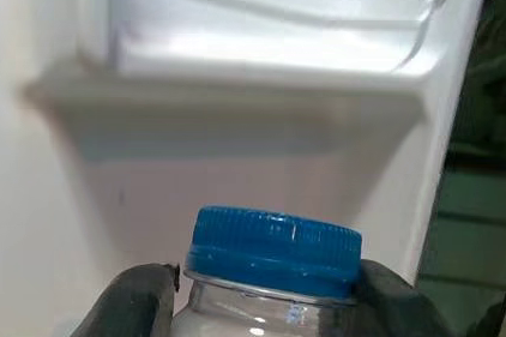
The physical width of the blue cap @ [275, 250] comes out to 13 mm.
The nearer to the camera, of the blue cap @ [275, 250] and the door shelf @ [232, 70], is the blue cap.
From one end to the other, the blue cap @ [275, 250] is roughly 31 mm.
